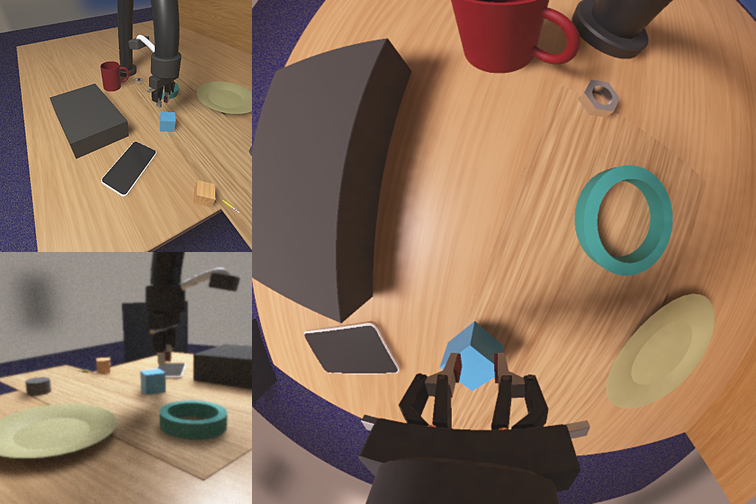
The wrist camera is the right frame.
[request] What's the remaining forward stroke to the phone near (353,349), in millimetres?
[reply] 62 millimetres
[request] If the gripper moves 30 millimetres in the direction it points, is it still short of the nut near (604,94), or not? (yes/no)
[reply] Yes
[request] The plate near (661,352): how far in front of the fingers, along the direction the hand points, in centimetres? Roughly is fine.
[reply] 6 centimetres
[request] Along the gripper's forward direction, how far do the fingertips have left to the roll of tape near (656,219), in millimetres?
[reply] 47 millimetres
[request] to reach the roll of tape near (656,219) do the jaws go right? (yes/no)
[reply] Yes
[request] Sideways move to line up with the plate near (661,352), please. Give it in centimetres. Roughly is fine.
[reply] Right 24 centimetres
